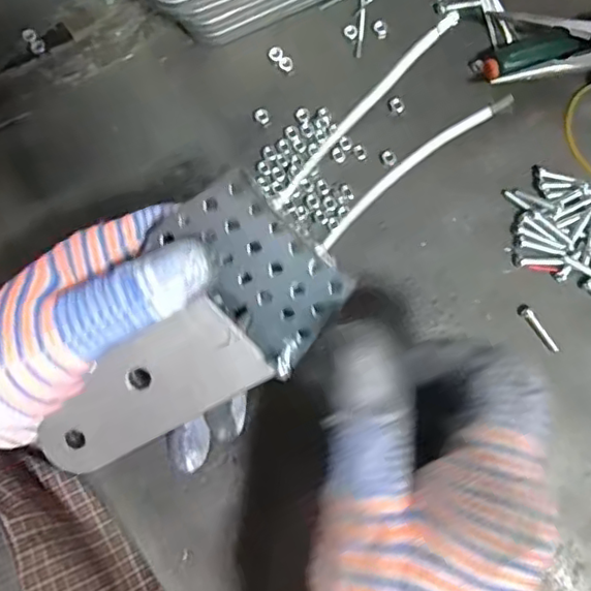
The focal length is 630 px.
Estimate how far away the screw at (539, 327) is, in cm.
28.5
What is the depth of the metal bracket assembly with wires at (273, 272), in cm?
23.3
